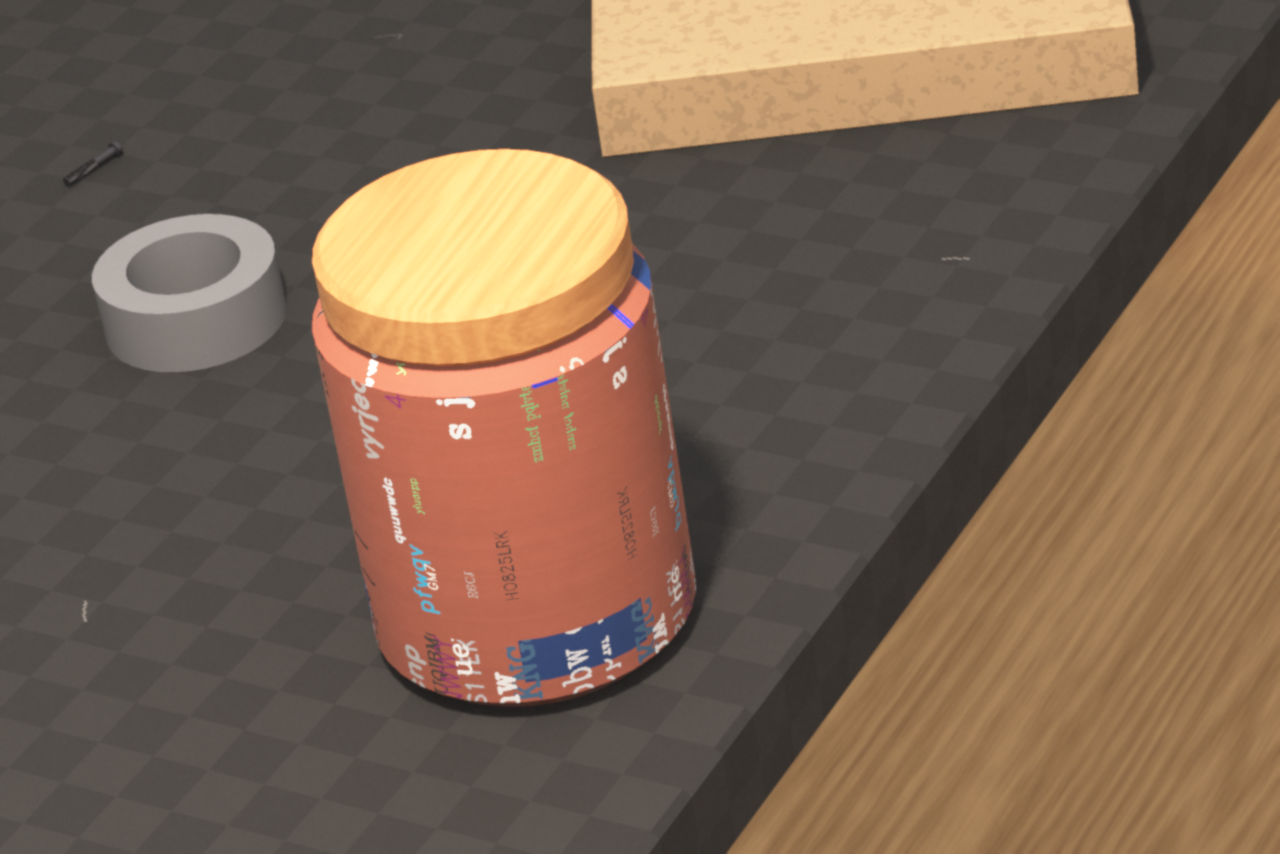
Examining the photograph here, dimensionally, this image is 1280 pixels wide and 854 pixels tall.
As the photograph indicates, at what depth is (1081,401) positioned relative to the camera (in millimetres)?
2707

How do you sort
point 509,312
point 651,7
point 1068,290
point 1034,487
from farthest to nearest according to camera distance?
point 1034,487, point 651,7, point 1068,290, point 509,312

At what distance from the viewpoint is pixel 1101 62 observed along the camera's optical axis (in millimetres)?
1159

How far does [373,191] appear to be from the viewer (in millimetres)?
950

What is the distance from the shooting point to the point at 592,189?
938 mm

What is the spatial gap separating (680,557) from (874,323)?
140mm

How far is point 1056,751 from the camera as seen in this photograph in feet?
7.908

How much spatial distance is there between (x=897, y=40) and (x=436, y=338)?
29.5cm

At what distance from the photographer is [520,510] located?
0.928m

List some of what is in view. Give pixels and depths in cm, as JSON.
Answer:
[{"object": "bolt", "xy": [94, 163], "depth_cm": 120.4}]

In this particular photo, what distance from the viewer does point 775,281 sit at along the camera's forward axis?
110.8cm

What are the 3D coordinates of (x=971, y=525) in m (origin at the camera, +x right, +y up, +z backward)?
(0.212, -0.063, -2.608)

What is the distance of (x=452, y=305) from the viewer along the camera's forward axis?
35.61 inches

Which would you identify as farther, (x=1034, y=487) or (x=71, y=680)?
(x=1034, y=487)

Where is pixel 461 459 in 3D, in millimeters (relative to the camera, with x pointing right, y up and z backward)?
(-40, -7, -920)

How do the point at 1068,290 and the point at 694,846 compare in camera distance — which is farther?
the point at 1068,290

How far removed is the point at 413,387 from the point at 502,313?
28 millimetres

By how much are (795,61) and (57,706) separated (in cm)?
30.4
